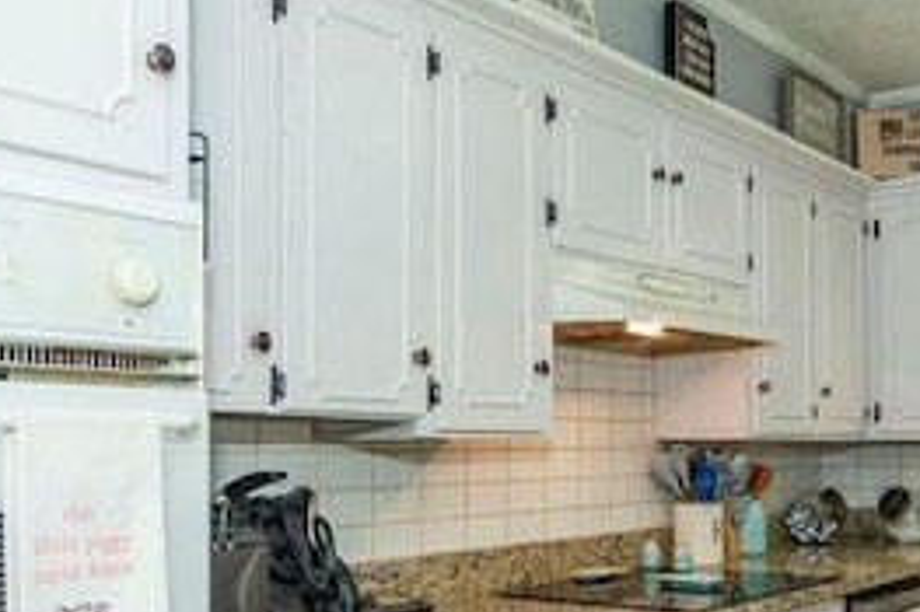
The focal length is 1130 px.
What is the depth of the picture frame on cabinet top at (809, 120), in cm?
390.2
